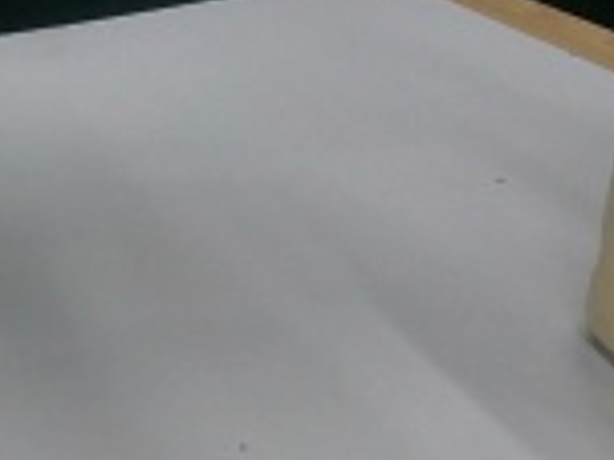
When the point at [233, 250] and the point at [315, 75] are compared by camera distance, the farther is the point at [315, 75].
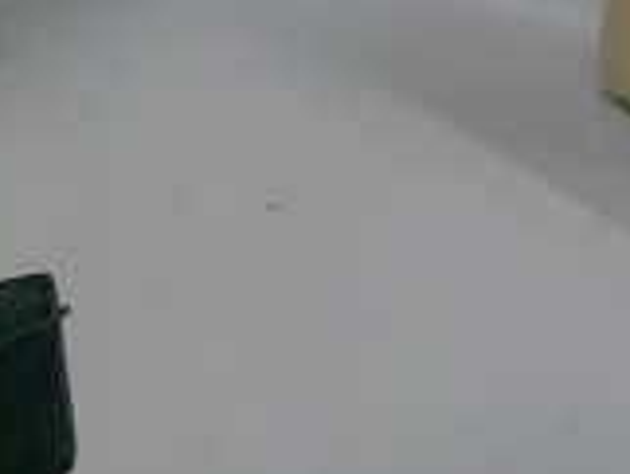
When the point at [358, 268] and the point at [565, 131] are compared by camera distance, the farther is the point at [565, 131].
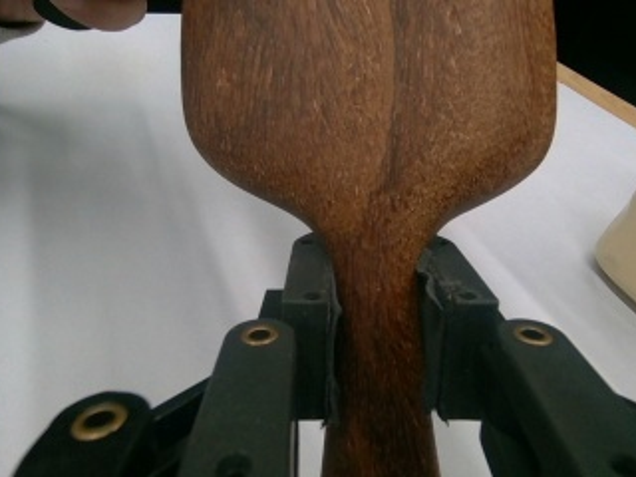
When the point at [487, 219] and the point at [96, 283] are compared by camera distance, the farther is the point at [487, 219].
